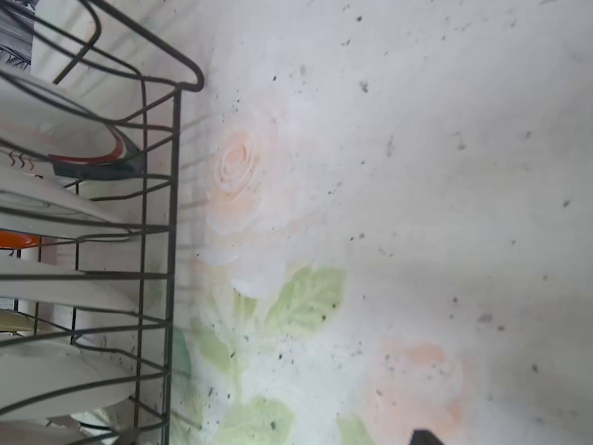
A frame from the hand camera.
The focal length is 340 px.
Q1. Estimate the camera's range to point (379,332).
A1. 0.139m

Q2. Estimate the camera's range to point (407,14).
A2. 0.150m

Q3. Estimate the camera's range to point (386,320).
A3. 0.137m

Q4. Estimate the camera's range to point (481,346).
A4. 0.117m

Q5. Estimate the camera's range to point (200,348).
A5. 0.209m

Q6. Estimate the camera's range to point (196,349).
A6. 0.210m

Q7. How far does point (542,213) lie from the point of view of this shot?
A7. 0.113m

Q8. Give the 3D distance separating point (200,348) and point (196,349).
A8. 0.004m

